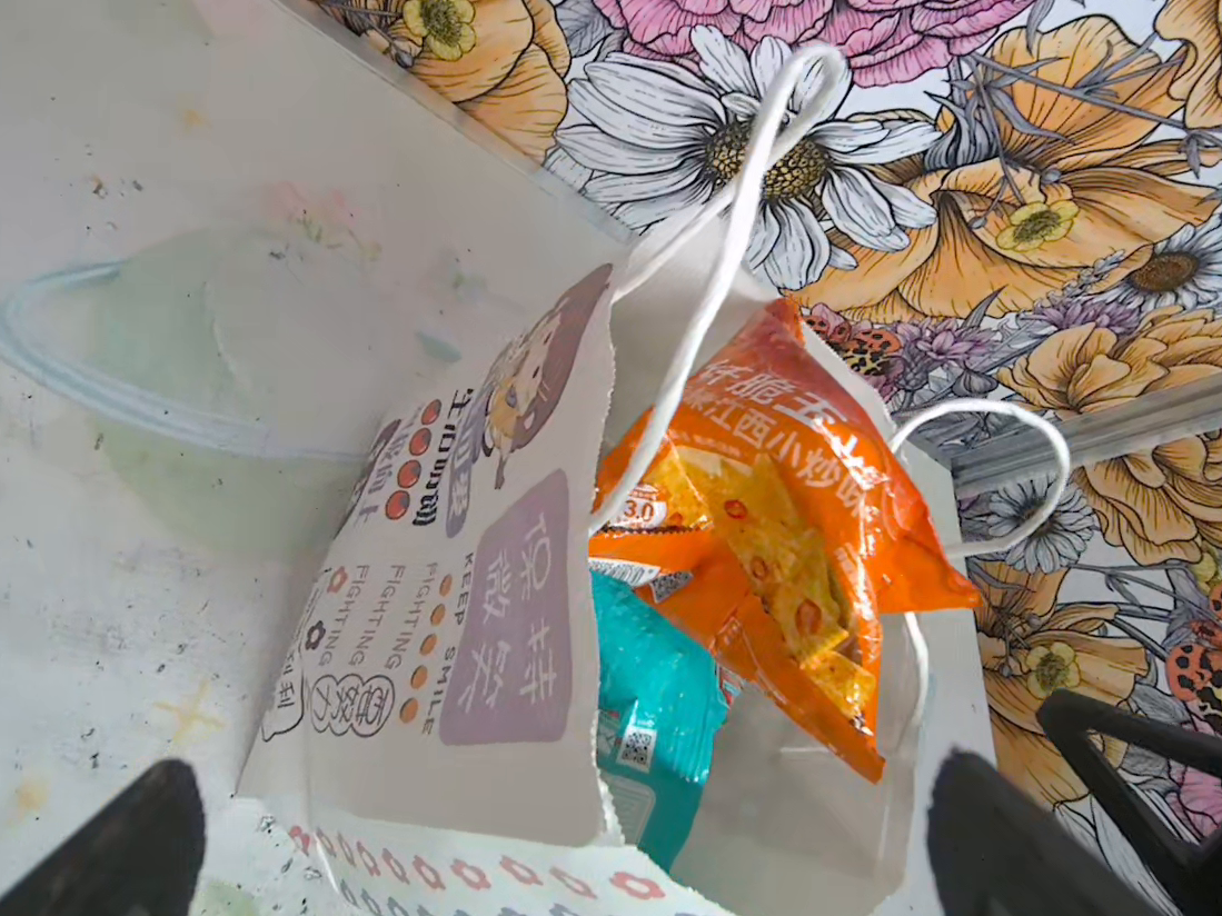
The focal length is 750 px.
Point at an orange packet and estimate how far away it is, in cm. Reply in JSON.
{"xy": [772, 506], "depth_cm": 21.9}
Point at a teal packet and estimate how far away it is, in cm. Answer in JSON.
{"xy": [661, 696], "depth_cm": 25.3}
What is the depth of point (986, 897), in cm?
8.5
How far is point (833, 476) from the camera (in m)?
0.21
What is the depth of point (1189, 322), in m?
0.75
